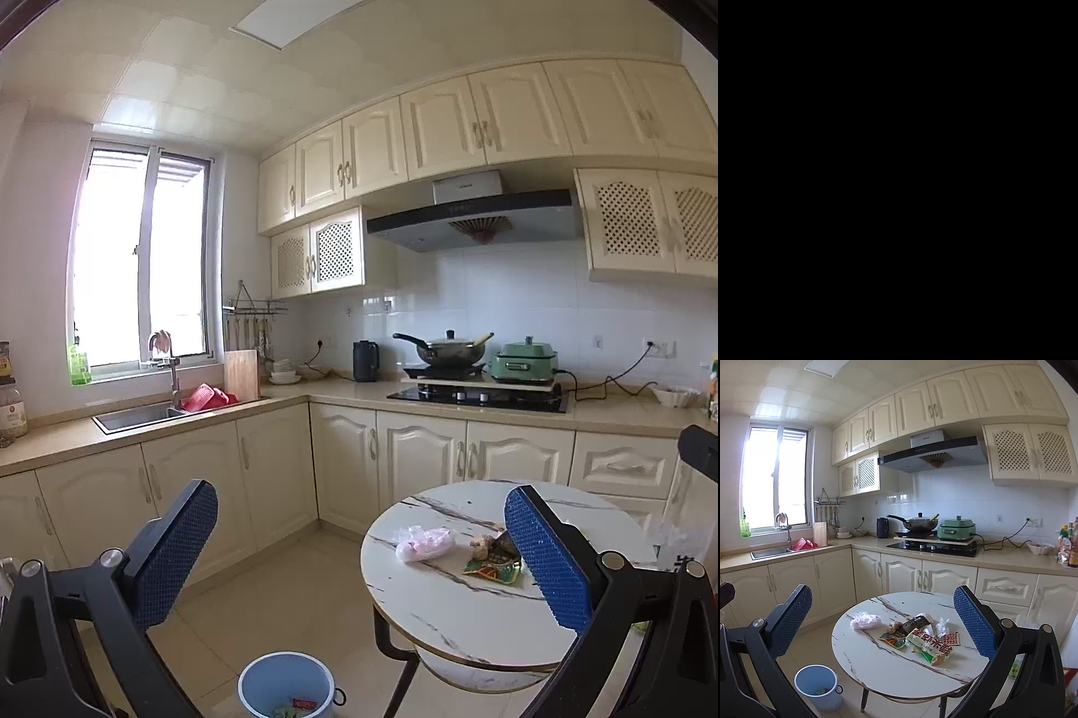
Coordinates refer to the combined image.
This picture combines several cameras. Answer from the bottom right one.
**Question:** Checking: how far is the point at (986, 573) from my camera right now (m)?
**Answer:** 0.924

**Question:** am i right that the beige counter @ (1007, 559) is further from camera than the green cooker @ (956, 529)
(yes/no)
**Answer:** no

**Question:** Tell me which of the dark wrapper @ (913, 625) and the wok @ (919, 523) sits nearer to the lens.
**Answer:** dark wrapper

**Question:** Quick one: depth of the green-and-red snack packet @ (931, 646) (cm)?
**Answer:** 39.2

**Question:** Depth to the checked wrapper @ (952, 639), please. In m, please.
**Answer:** 0.443

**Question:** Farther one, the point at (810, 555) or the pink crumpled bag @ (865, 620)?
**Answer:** point at (810, 555)

